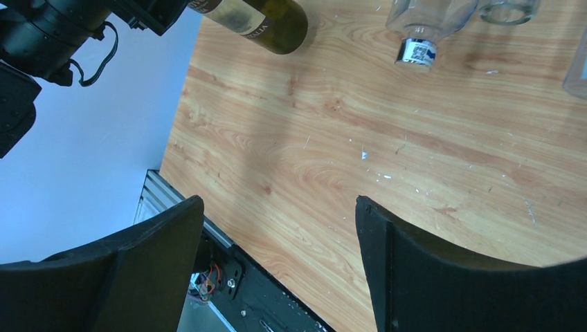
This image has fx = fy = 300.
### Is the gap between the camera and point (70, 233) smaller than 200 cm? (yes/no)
yes

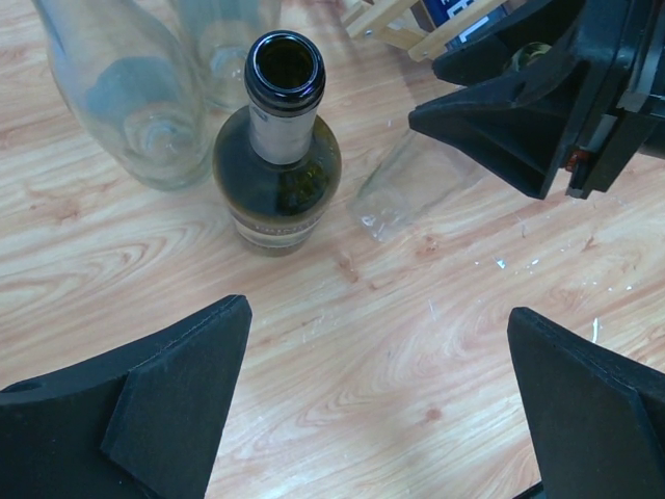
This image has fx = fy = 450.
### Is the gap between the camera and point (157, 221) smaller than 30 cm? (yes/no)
no

